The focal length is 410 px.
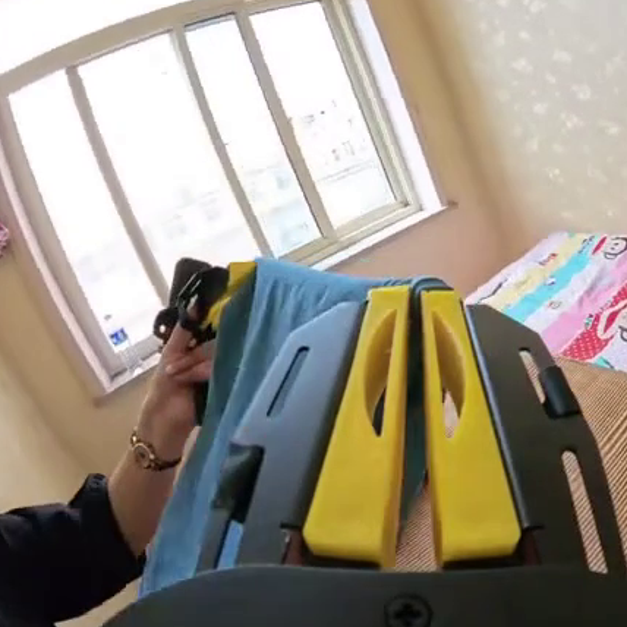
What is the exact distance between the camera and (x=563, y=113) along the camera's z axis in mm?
1521

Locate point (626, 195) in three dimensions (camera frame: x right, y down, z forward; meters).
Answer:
(1.363, -0.533, 1.415)

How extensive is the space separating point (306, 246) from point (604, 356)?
162.0cm

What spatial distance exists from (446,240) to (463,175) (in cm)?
41.9

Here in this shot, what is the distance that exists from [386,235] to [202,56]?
1.425 metres

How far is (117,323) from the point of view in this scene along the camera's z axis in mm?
2061

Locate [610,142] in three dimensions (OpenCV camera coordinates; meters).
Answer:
(1.260, -0.759, 1.375)

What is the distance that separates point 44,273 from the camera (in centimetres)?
181.6

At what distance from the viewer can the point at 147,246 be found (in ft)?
6.719

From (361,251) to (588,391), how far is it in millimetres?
1405

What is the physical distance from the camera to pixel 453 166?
2.190m

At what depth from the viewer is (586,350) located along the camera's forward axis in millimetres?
1063

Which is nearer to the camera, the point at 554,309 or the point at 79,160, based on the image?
the point at 554,309

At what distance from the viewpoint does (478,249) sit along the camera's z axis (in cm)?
227.6

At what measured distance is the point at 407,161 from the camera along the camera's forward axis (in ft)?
7.451

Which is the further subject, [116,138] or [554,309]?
[116,138]

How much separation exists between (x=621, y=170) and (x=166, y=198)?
2.201 metres

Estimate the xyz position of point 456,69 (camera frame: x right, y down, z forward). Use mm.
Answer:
(753, -1394, 1985)

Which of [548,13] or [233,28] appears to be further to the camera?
[233,28]

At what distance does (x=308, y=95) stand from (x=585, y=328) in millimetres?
1898

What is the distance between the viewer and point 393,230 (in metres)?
2.173
